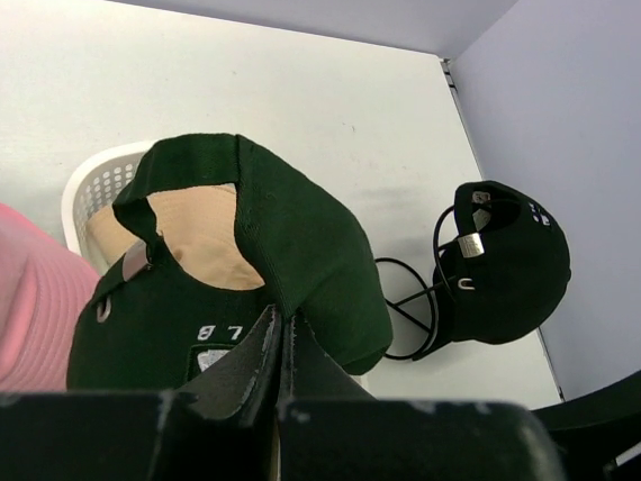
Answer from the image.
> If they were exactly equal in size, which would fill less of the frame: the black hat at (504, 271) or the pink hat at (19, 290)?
The black hat.
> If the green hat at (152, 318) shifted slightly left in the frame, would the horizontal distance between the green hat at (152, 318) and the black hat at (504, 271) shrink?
No.
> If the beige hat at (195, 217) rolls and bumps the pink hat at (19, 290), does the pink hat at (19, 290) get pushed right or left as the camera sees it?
Left.
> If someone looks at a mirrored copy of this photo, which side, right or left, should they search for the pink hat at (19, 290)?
Right.
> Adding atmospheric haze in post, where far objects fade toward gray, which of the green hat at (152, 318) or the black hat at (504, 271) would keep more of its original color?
The green hat.
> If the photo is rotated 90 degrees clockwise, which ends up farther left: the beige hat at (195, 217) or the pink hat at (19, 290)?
The pink hat.
